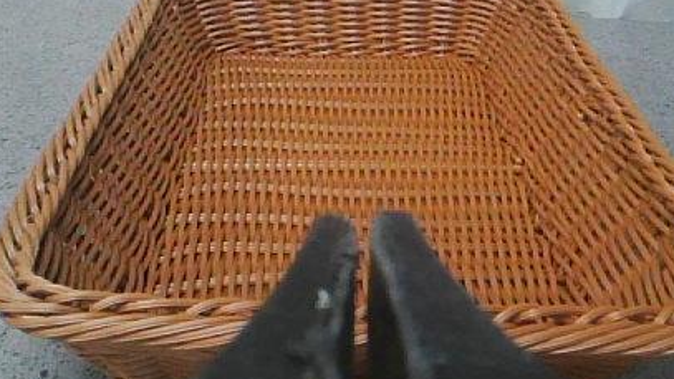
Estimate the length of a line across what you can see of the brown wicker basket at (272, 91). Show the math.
True size ≈ 24.4 cm
Edge pixels: (22, 189), (671, 157)
Size in pixels = sqrt((671 - 22)^2 + (189 - 157)^2) = 650 px
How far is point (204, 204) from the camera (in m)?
0.372
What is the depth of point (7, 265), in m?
0.247
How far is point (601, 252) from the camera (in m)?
0.327
